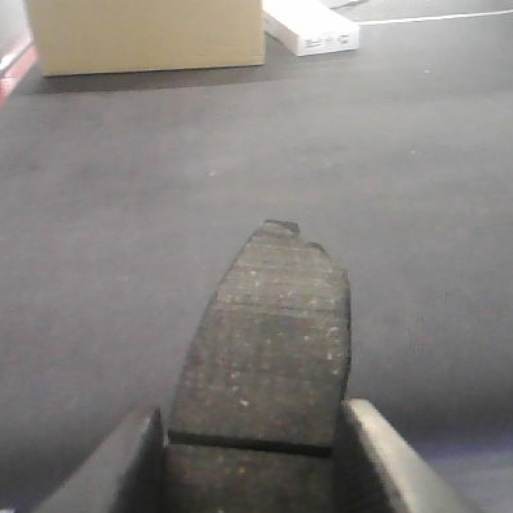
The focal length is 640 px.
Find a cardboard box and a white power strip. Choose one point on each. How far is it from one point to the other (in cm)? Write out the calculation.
Cardboard box: at (143, 34), depth ~ 124.7 cm
White power strip: at (309, 26), depth ~ 136.1 cm
Difference in the image plane ~ 33.5 cm
Depth difference = 136.1 - 124.7 = 11.4 cm
Distance = sqrt(difference in the image plane**2 + depth difference**2) = sqrt(33.5**2 + 11.4**2) = 35.4 cm
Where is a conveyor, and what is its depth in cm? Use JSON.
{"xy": [475, 197], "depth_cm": 73.9}
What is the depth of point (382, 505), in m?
0.091
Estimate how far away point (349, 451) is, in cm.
10.8
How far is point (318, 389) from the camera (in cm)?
12.3
